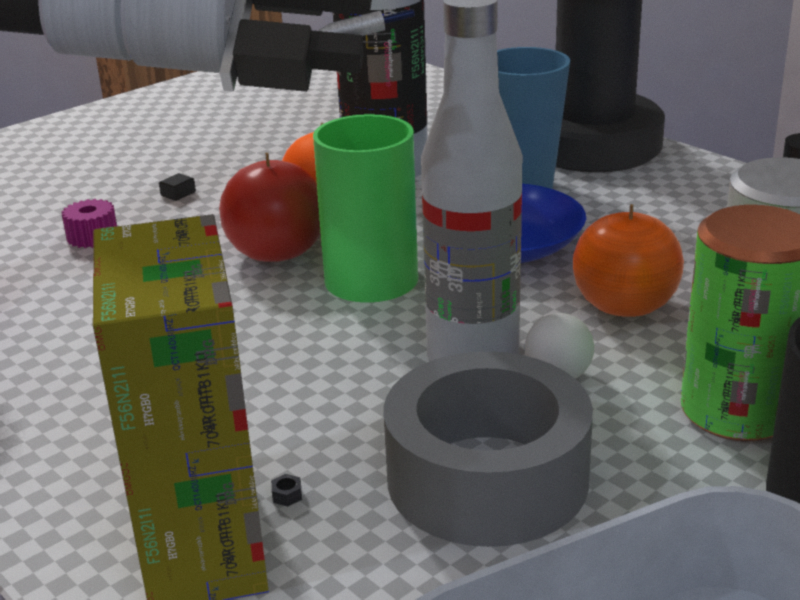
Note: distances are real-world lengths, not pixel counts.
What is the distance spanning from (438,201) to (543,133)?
0.275 meters

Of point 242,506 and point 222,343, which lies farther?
point 242,506

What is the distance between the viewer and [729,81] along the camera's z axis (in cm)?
297.8

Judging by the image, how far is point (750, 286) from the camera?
2.002 feet

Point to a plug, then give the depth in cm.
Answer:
(366, 23), 61.4 cm

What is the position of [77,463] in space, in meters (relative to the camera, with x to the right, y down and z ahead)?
(-0.186, 0.094, 0.669)

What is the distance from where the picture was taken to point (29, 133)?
1132mm

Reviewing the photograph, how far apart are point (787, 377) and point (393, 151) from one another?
1.007 ft

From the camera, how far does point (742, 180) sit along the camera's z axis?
681mm

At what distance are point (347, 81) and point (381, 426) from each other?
0.378 metres

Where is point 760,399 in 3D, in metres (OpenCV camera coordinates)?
(0.200, 0.055, 0.643)

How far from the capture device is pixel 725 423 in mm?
656

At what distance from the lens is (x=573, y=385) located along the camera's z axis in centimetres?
63.4

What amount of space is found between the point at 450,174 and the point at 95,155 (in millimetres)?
520

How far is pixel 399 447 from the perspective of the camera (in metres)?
0.596

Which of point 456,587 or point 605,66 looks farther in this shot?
point 605,66

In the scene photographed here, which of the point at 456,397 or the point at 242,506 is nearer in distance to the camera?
the point at 242,506

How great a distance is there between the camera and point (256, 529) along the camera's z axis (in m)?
0.550
